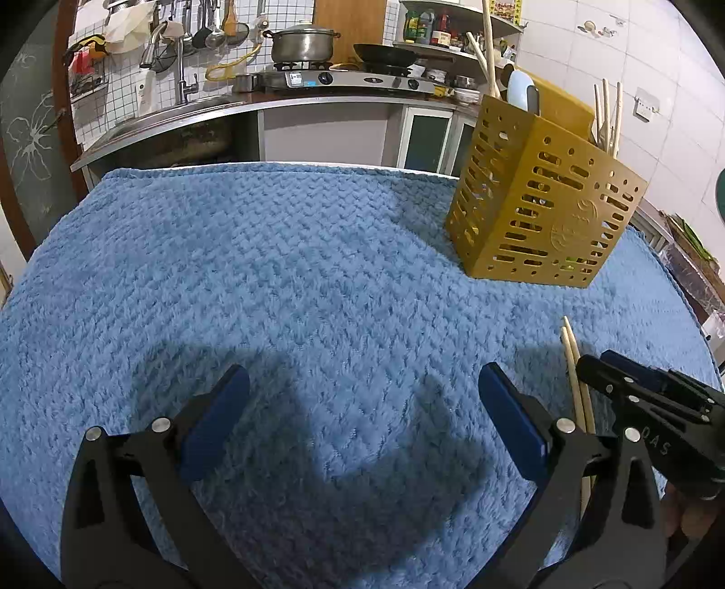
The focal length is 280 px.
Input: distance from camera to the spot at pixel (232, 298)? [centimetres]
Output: 16.3 cm from the camera.
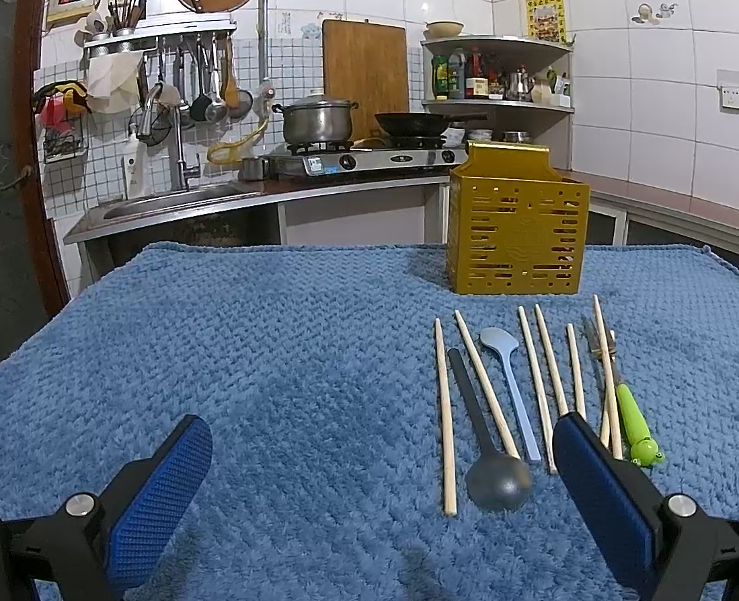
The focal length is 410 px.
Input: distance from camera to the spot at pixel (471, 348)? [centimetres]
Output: 33.4 cm from the camera.
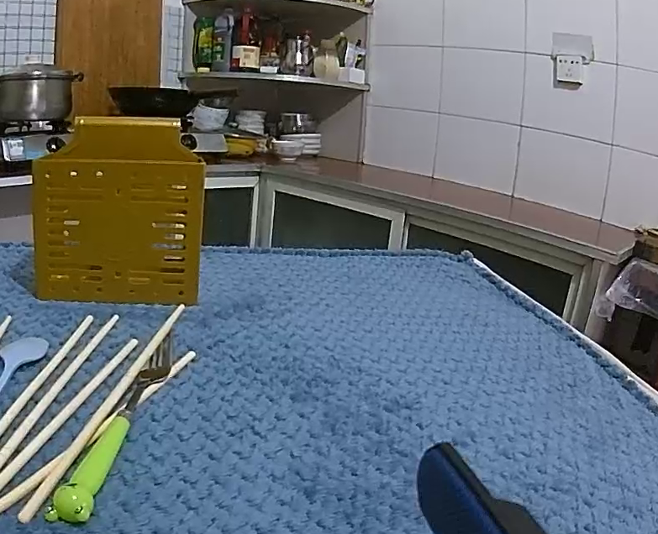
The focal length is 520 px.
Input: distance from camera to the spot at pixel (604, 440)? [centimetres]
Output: 32.5 cm from the camera.
